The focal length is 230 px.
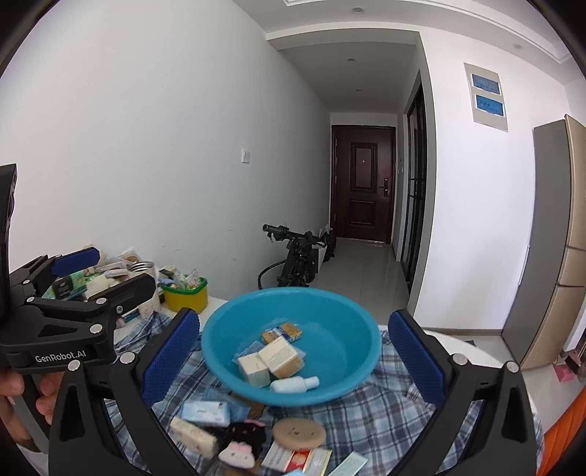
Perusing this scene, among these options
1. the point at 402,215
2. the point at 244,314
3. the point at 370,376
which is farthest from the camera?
the point at 402,215

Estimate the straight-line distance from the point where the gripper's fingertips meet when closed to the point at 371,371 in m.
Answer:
0.27

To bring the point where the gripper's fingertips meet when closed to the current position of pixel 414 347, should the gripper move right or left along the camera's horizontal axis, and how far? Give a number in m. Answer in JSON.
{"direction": "right", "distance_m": 0.056}

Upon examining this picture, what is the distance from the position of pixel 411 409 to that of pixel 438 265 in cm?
137.6

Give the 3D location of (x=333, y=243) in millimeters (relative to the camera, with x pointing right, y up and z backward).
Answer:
(616, 29, -3291)

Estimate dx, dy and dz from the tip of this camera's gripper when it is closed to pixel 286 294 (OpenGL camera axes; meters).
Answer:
(-0.013, -0.089, -0.432)

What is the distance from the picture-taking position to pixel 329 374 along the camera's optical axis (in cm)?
39.8

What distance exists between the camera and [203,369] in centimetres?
38.5

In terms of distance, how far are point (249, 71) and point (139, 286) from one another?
1688 mm

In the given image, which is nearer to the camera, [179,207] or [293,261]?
[179,207]

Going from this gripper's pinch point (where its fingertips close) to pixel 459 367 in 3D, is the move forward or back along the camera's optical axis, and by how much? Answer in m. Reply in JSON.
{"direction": "back", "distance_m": 0.069}

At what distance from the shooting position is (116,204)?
0.62m

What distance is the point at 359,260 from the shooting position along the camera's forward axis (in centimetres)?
322.8

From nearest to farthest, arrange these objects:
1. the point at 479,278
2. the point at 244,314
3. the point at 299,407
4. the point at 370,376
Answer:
1. the point at 299,407
2. the point at 370,376
3. the point at 244,314
4. the point at 479,278

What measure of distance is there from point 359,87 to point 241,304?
3.13 meters

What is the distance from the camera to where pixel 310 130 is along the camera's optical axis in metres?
2.65

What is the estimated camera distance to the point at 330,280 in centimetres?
257.8

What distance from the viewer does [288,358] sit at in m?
0.37

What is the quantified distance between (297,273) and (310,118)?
2.11m

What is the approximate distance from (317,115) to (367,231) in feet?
7.52

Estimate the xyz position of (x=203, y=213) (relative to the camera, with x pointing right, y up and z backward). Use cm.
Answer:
(-46.4, 16.8, -111.6)

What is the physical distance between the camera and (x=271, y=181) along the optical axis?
182.3 cm

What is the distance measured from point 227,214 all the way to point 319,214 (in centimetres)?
236.9

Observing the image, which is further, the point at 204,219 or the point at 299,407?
the point at 204,219

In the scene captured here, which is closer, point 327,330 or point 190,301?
point 327,330

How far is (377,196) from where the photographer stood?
3867 millimetres

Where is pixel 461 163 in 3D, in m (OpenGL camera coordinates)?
(1.135, 0.545, -1.119)
